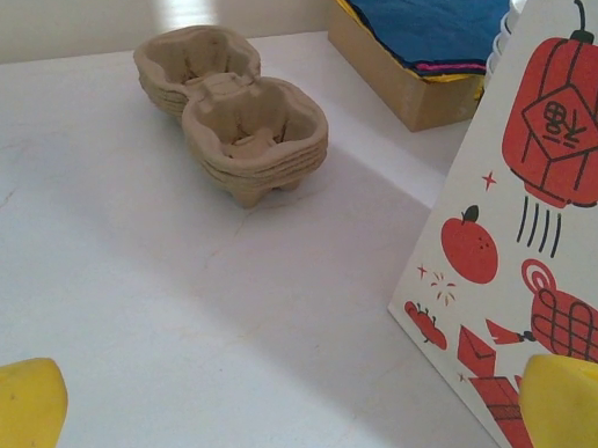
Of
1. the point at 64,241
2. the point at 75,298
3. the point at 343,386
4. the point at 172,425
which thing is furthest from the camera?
the point at 64,241

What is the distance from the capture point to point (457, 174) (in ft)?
0.726

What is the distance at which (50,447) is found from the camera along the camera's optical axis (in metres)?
0.090

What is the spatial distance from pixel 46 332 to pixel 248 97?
0.239 meters

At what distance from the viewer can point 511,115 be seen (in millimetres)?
183

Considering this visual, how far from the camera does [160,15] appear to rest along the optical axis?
55.1cm

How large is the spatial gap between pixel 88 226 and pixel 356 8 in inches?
13.94

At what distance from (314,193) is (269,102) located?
8.9 cm

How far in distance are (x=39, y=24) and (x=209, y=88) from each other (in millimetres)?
297

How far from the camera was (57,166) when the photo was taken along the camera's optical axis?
0.408 m

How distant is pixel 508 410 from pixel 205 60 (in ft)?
1.295

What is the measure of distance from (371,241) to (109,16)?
0.424 m

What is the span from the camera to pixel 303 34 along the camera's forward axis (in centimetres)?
59.0

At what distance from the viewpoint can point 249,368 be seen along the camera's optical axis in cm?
29.9

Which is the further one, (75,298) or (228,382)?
(75,298)

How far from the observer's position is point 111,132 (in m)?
0.442

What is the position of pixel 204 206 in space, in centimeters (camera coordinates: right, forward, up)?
(-8.1, 38.7, 1.5)

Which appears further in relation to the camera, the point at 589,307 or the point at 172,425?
the point at 172,425

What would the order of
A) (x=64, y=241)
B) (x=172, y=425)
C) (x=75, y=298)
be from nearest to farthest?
(x=172, y=425) < (x=75, y=298) < (x=64, y=241)

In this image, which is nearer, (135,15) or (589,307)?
(589,307)

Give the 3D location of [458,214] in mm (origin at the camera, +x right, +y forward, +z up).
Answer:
(80, 231, 5)

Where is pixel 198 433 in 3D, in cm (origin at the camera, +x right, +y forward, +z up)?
(-6.0, 27.1, -12.4)

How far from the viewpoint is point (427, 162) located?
0.438 metres
